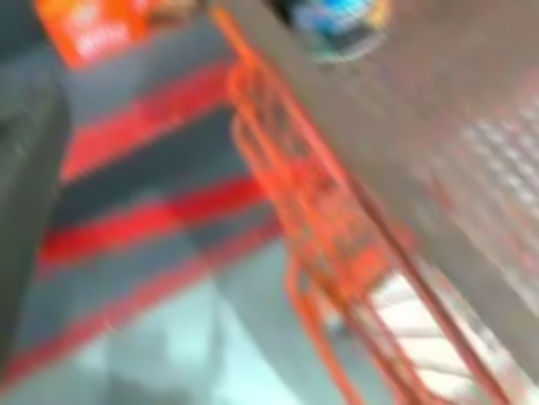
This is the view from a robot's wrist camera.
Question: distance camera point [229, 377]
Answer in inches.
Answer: 46.6

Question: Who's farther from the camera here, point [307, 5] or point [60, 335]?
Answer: point [60, 335]

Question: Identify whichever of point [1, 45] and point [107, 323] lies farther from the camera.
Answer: point [107, 323]

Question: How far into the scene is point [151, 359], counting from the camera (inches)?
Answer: 47.9

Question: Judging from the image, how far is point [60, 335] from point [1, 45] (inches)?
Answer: 23.5

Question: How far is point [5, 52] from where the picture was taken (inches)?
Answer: 29.5

